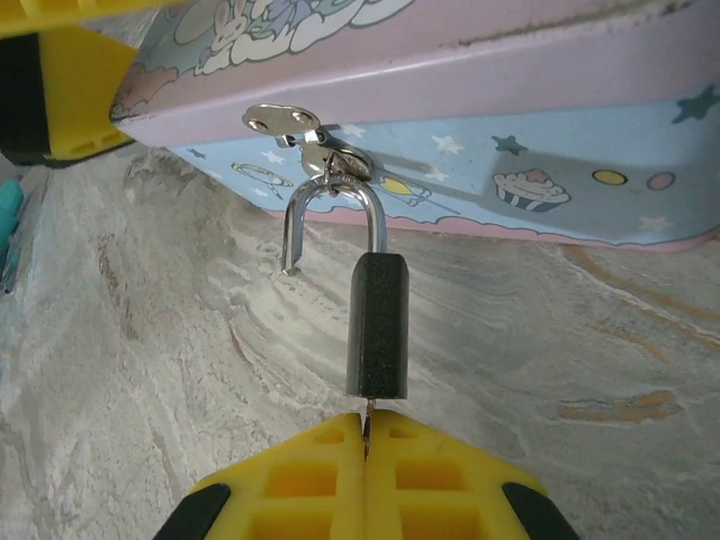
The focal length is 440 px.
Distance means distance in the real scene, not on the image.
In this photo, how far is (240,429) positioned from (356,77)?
0.13m

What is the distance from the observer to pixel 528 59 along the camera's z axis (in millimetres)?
62

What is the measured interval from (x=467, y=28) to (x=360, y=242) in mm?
103

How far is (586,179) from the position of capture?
8.6 centimetres

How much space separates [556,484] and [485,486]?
0.05 m

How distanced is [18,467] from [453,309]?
0.915 feet

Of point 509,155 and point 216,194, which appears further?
point 216,194

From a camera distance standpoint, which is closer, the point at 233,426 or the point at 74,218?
the point at 233,426

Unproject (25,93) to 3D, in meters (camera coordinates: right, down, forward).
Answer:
(-0.130, -0.068, 0.168)

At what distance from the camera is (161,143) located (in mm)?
146

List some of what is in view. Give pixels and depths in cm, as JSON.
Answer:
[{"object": "pale blue cartoon tin", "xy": [518, 169], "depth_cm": 9.2}, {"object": "small black padlock", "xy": [378, 326], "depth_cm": 8.8}, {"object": "key", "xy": [366, 424], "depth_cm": 8.5}]

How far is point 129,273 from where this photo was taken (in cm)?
26.3

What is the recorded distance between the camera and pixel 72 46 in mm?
176

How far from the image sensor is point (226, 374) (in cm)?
18.0

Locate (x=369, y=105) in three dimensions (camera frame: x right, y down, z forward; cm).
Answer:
(0.2, -3.3, 8.6)

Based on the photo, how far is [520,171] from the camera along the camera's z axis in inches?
3.61

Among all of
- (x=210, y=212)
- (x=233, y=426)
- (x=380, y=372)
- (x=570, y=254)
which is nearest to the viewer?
(x=380, y=372)

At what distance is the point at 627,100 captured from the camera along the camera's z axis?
2.50 inches
